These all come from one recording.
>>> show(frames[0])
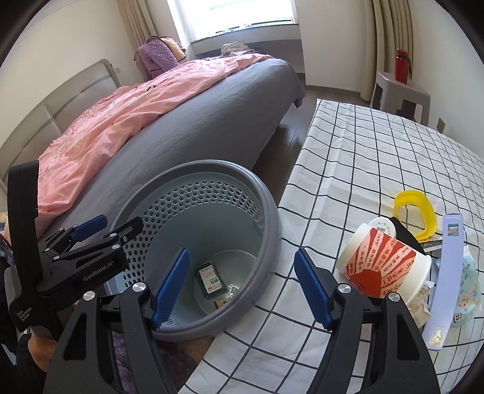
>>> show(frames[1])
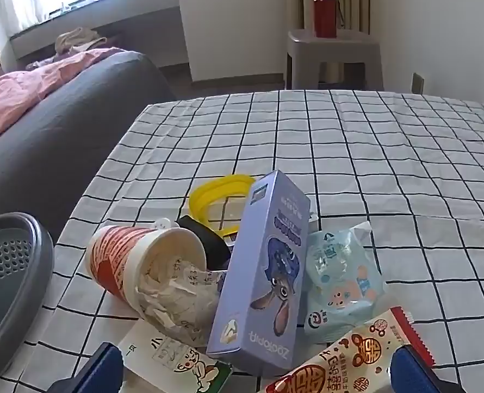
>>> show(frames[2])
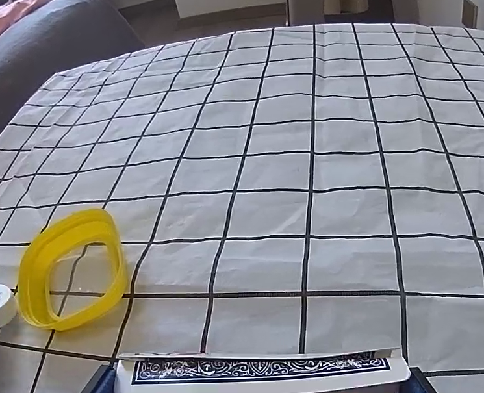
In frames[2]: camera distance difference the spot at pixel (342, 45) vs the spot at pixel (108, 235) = 17 cm
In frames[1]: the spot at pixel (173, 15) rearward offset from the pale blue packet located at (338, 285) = 187 cm
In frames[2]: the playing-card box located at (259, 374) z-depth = 10 cm
